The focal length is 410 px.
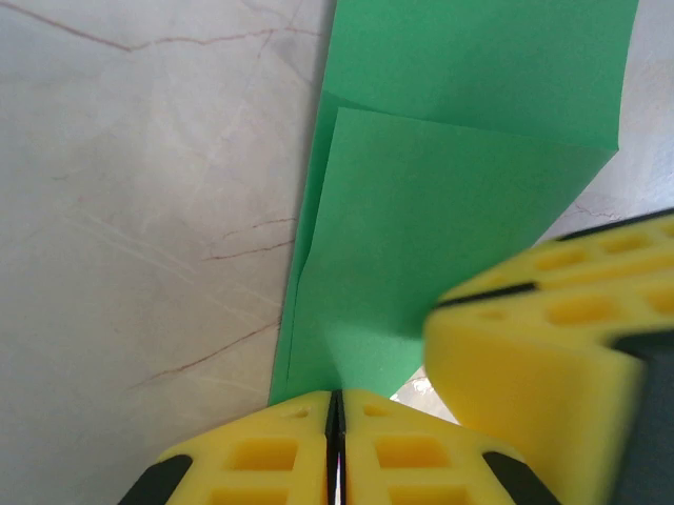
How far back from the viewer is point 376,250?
0.083 m

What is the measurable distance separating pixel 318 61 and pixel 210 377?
5.8 cm

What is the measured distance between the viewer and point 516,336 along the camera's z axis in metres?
0.064

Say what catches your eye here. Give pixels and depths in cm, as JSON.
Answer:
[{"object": "paper", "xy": [453, 200], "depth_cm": 8.9}]

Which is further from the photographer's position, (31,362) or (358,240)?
(358,240)

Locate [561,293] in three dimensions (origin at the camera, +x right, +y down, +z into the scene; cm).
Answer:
(4.0, 0.7, 7.1)

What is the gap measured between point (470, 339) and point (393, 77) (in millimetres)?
49

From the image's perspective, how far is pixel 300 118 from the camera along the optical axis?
70mm

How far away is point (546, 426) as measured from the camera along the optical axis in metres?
0.060

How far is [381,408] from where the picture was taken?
0.078m

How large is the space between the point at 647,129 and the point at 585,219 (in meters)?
0.042

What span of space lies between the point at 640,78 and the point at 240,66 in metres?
0.134

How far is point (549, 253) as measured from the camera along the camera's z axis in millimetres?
91

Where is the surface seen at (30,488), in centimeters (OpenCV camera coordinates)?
(-4.6, 3.6, 6.2)

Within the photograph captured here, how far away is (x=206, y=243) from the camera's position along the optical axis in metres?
0.067

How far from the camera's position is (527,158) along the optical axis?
10.0 cm

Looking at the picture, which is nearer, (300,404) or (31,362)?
(31,362)
